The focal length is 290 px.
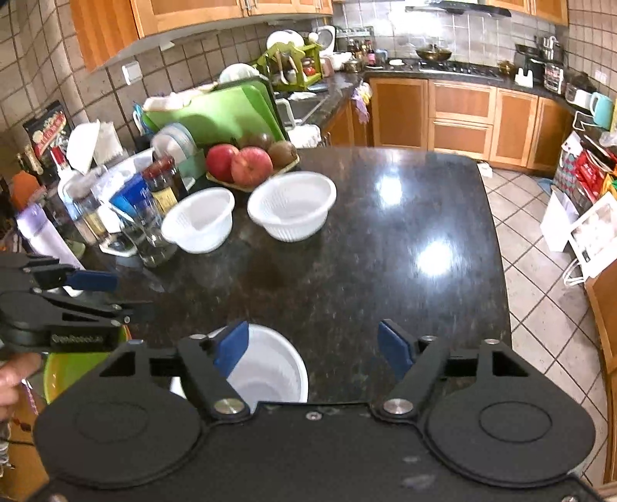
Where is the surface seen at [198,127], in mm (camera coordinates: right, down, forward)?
(-305, -327, 649)

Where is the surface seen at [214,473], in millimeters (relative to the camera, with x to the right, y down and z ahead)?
(-17, 38, 36)

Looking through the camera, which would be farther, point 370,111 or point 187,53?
point 370,111

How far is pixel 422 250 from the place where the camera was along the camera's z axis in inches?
13.73

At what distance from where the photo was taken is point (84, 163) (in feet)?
1.432

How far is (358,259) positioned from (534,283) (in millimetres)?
1503

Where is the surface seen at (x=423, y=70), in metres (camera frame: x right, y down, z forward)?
(0.849, -1.449, 1.818)

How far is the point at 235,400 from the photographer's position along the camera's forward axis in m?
0.057

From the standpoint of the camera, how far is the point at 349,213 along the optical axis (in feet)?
1.389

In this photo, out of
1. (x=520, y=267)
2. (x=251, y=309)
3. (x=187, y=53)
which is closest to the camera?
(x=251, y=309)

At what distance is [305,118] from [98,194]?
98.1cm

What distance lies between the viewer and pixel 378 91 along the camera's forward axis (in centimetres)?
200.7

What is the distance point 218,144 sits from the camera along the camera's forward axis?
2.306 feet

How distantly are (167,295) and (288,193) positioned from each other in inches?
9.20

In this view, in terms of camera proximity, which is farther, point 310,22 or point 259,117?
point 310,22

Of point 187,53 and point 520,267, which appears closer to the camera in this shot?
point 187,53

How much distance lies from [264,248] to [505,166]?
97.91 inches

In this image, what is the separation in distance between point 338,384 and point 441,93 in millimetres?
2298

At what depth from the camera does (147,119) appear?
656 millimetres

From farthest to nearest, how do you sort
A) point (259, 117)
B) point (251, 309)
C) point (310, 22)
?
1. point (310, 22)
2. point (259, 117)
3. point (251, 309)

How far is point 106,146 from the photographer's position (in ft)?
1.532

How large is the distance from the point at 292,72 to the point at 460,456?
76.74 inches

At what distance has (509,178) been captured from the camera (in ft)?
6.488
